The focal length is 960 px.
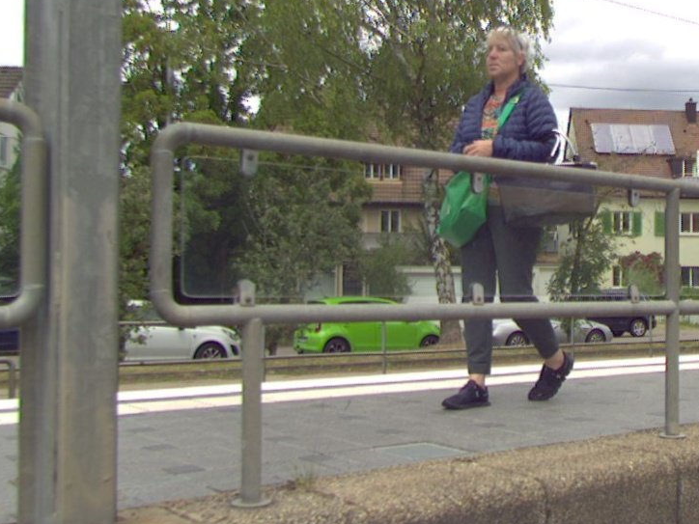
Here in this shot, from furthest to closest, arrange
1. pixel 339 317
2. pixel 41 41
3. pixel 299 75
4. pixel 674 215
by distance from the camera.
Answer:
pixel 299 75
pixel 674 215
pixel 339 317
pixel 41 41

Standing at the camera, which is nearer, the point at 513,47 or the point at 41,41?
the point at 41,41

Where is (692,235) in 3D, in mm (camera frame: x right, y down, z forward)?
(1220, -91, 3280)

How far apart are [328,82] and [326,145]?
16139 millimetres

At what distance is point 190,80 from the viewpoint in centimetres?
3823

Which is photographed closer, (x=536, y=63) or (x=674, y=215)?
(x=674, y=215)

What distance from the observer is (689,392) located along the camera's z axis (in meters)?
4.53

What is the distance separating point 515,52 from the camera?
4301mm

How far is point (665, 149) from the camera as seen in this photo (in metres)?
21.3

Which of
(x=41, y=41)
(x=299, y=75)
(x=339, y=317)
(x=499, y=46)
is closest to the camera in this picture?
(x=41, y=41)

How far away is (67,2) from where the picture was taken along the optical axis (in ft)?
7.19

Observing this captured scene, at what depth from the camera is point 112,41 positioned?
2.19m

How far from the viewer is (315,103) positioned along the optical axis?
69.5ft

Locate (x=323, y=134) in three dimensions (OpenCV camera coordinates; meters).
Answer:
(-0.06, -0.32, 2.50)

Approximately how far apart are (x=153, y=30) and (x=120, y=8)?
0.13 metres

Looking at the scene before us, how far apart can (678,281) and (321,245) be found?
153 cm

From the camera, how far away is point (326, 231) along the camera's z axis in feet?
8.23

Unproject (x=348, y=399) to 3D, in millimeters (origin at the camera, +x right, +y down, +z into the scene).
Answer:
(7, 618, 4521)

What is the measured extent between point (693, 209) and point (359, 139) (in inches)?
54.4

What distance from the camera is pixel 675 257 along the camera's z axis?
130 inches

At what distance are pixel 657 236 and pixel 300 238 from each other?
168ft

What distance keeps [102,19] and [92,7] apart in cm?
3
